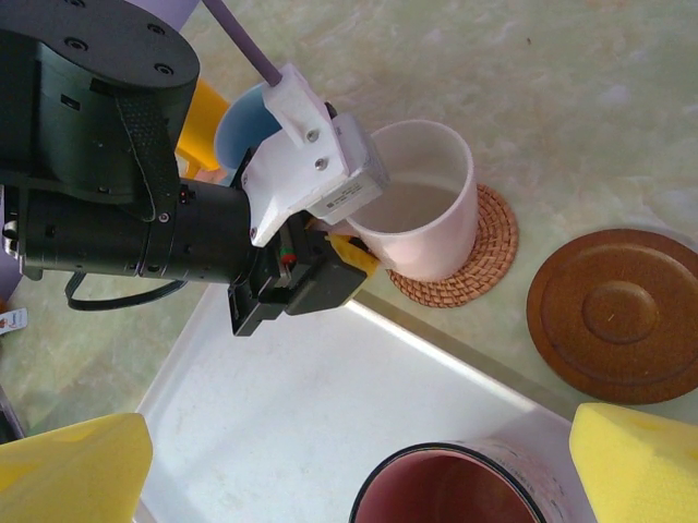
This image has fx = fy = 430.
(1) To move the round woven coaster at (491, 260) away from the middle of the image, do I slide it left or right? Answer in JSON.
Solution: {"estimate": "right"}
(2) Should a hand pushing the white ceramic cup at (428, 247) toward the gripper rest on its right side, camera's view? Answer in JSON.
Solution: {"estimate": "yes"}
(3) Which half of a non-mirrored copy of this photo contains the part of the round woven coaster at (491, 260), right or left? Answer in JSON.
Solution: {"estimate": "right"}
